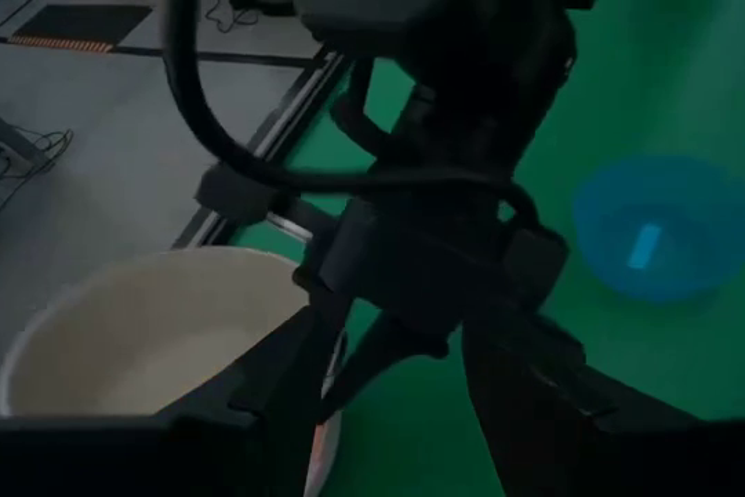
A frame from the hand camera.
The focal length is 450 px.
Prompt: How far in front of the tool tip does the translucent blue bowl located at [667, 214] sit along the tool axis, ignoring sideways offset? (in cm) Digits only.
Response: 25.9

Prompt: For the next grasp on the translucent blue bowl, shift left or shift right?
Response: right

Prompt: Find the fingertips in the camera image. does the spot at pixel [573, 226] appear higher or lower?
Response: higher

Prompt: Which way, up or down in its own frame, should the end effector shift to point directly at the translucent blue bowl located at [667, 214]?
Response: down

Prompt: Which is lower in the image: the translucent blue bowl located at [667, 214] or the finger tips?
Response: the finger tips

